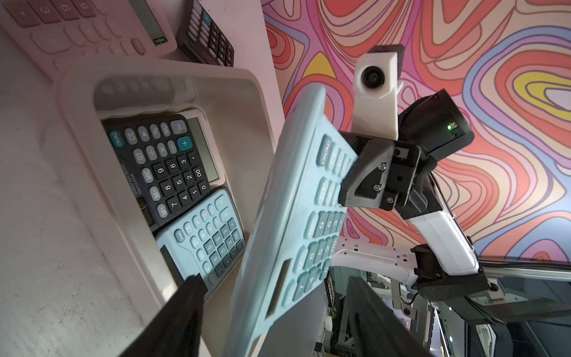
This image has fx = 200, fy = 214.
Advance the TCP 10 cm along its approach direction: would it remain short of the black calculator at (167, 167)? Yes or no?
yes
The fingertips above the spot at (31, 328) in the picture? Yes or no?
Yes.
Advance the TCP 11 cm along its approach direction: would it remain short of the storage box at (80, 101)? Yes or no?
no
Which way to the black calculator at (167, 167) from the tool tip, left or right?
Looks like left.
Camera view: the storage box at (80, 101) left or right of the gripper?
Left, no doubt.
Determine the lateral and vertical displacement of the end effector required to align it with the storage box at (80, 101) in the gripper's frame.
Move 11.2 cm left and 7.3 cm up.
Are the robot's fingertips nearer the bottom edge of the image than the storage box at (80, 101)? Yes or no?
Yes.
